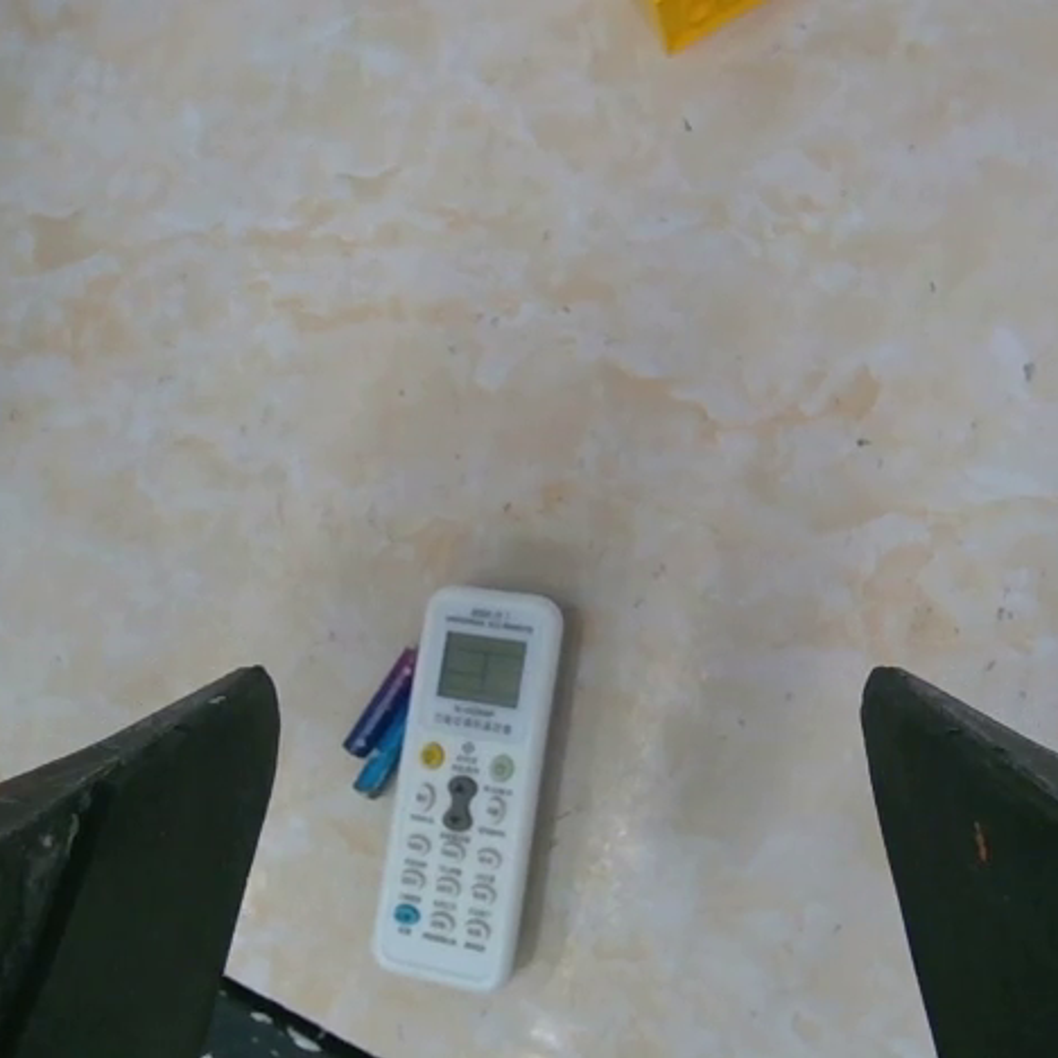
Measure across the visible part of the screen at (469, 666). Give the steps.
Actual size ~ 2.8 cm
Endpoints: (441, 662), (521, 675)
Size in pixels = sqrt((521 - 441)**2 + (675 - 662)**2) = 81 px
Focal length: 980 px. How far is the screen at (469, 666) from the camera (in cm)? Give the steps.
Distance = focal length * actual size / size in pixels = 980 * 2.8 / 81 = 33.9 cm
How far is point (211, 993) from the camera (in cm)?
12.2
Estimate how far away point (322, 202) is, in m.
0.403
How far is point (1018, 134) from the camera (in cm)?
34.5
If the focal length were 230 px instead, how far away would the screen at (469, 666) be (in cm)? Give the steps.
Distance = focal length * actual size / size in pixels = 230 * 2.8 / 81 = 8.0 cm
